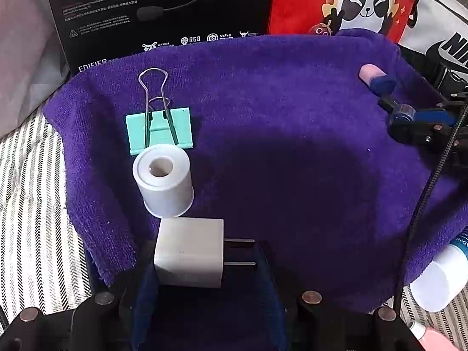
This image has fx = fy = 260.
**Would a student be correct in claiming the camera is closer to the white charger plug seen at <188, 252> than to the green binder clip seen at <158, 132>?
Options: no | yes**
yes

**Suppose a cable pulls the white charger plug seen at <188, 252> and the green binder clip seen at <158, 132> toward the lens at the same speed. Does the green binder clip seen at <158, 132> arrive first?
Options: no | yes**
no

